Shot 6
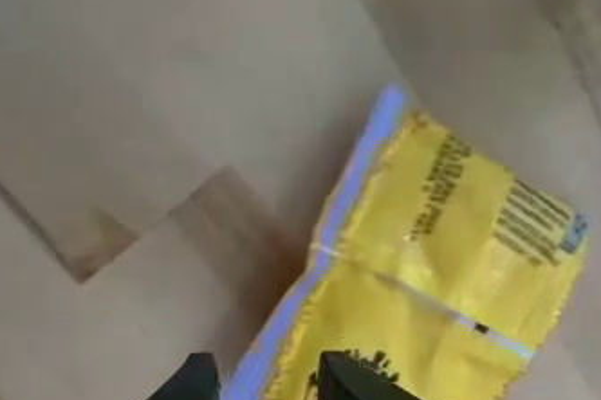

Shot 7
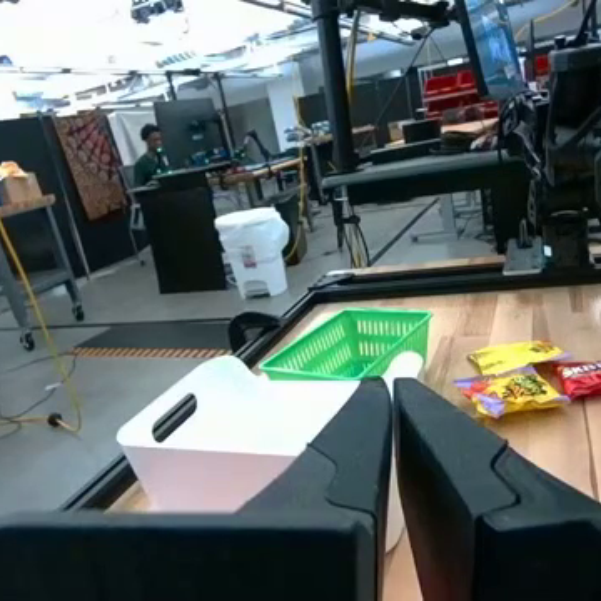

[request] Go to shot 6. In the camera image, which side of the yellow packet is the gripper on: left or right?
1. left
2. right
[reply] 1
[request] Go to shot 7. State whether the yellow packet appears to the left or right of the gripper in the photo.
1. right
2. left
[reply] 1
